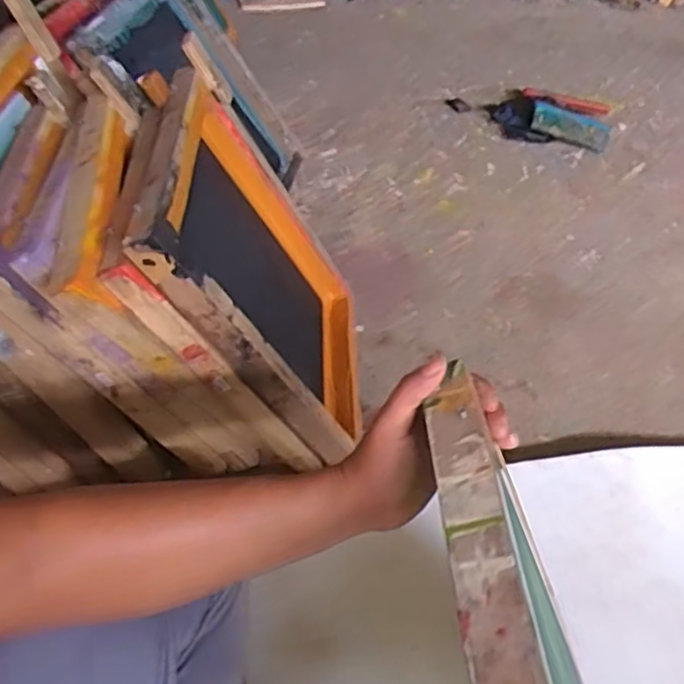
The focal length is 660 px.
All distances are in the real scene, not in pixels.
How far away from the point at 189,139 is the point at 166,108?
0.067 meters

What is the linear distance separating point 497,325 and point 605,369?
184mm

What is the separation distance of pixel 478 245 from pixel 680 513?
0.590m

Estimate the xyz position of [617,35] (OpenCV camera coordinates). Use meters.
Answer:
(0.815, -0.906, 1.950)

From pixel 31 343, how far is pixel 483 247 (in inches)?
33.16

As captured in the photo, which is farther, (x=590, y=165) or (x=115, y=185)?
(x=590, y=165)

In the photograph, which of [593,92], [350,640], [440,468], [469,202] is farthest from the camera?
[593,92]

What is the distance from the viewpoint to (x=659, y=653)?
75.2cm

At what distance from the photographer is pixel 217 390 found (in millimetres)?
758

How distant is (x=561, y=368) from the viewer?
1.058m

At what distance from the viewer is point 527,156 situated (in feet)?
4.891

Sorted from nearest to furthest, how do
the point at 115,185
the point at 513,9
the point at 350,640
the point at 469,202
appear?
1. the point at 115,185
2. the point at 350,640
3. the point at 469,202
4. the point at 513,9

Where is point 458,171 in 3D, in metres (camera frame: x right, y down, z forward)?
(0.253, -0.370, 1.434)

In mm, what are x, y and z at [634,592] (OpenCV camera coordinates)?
(355, 304, 801)

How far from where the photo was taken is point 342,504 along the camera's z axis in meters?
0.468

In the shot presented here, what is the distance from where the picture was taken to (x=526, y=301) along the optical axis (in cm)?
115.0

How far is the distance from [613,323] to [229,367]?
0.728 metres

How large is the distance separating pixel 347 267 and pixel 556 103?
75.5 cm

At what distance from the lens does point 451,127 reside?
5.013 ft

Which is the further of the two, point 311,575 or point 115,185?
point 311,575

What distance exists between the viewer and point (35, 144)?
2.444 ft

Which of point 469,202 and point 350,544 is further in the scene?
point 469,202

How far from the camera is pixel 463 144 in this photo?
58.94 inches
